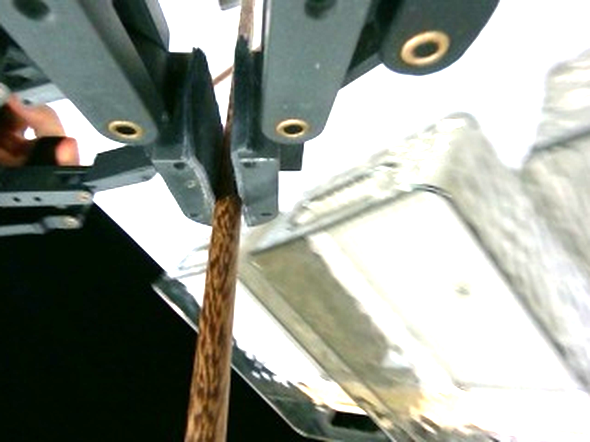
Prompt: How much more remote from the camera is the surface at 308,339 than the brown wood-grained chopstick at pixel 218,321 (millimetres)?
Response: 257 millimeters

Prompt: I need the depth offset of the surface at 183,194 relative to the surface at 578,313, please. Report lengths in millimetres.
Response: -146 millimeters

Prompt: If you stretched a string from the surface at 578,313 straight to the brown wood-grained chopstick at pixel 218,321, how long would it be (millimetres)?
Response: 234 millimeters

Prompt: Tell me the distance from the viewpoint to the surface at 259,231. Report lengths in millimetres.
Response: 331 millimeters

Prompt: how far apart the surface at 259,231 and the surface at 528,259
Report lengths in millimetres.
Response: 192 millimeters

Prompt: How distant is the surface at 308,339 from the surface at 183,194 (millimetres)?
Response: 272 millimeters

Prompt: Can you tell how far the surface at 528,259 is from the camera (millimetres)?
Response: 210 millimeters

